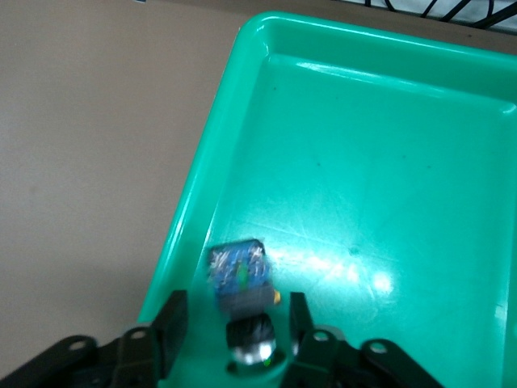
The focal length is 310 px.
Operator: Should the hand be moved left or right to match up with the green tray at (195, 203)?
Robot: For alignment with the green tray at (195, 203), the direction of travel is left.
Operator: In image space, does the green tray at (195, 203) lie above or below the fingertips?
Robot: The green tray at (195, 203) appears above the fingertips in the shot.
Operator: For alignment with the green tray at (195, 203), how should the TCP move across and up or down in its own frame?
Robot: To line the gripper up with the green tray at (195, 203) in its own frame, it should move 34 mm left and 48 mm up.
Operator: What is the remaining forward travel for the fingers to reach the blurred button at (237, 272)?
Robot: In the pointing direction, the distance still to close between the jaws and the blurred button at (237, 272) is 22 mm.
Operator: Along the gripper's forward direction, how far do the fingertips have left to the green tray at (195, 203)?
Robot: The approach-axis offset between the TCP and the green tray at (195, 203) is 60 mm.
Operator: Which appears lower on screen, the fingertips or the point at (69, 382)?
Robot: In the picture, the point at (69, 382) appears lower than the fingertips.
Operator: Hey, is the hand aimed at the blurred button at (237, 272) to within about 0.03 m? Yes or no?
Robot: yes
